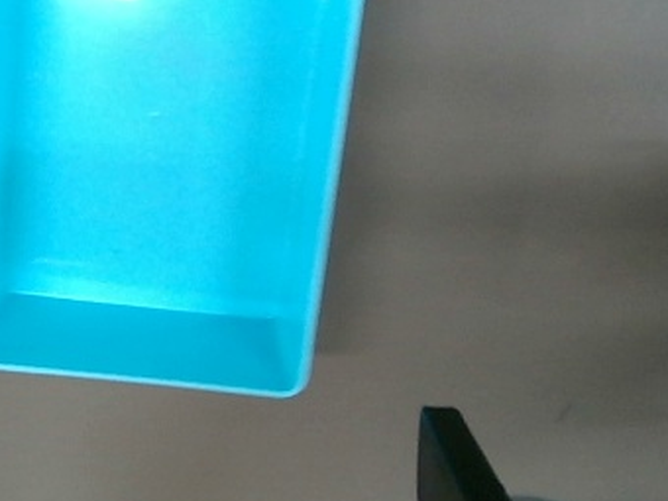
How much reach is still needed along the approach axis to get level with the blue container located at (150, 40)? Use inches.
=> 15.7in
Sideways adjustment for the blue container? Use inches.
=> left 2.2in
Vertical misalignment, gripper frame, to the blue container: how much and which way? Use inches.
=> up 4.5in
